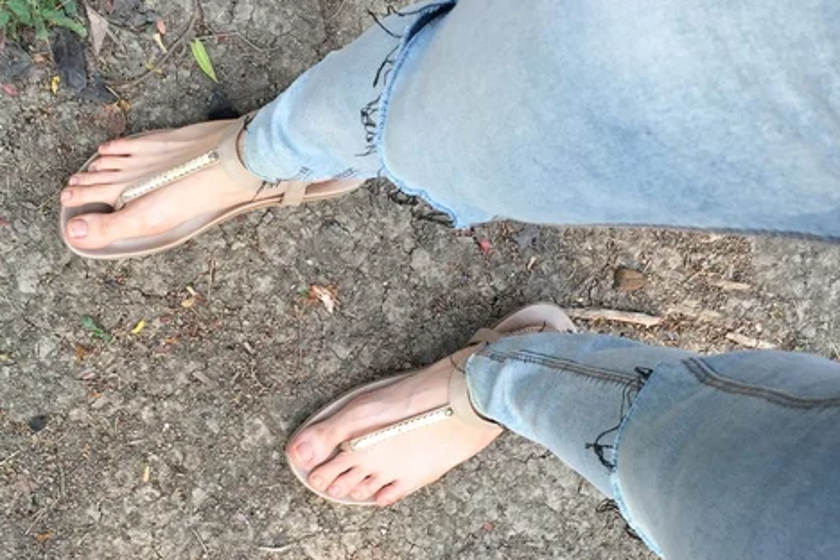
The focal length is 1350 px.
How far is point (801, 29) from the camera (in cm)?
64.2
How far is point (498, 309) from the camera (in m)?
1.121
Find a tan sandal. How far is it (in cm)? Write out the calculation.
Position in the image: (200, 223)
Edge pixels: (60, 230), (361, 180)
Size in the image = sqrt((361 - 60)**2 + (230 - 180)**2) = 305 px
True size ~ 23.5 cm
Distance from the camera = focal length * true size / size in the image = 1350 * 23.5 / 305 = 104.0 cm
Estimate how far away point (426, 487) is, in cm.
111.3
